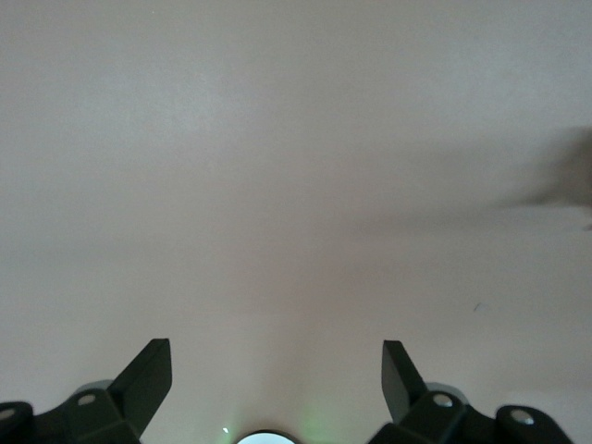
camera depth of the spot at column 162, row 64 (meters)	0.514
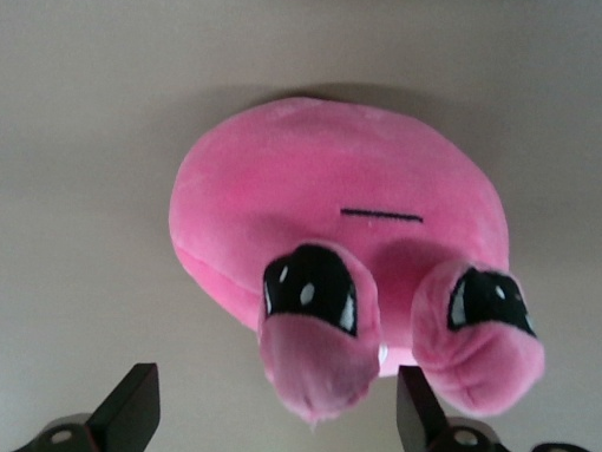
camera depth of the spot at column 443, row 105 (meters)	0.288
